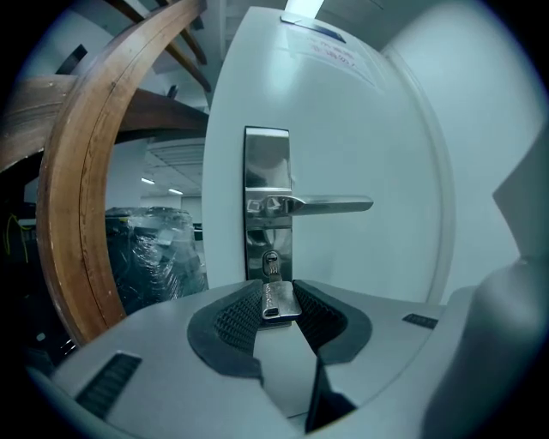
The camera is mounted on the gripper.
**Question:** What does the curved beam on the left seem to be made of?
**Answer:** It seems to be made of wood.

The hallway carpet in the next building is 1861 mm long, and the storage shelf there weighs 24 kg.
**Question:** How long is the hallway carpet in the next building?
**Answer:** 1861 mm

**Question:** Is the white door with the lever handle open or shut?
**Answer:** Open

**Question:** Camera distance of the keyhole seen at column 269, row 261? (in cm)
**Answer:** 16.8

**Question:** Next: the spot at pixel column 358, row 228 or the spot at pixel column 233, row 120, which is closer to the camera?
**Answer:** spot at pixel column 233, row 120

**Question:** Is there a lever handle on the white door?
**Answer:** Yes, there is a lever handle on the door.

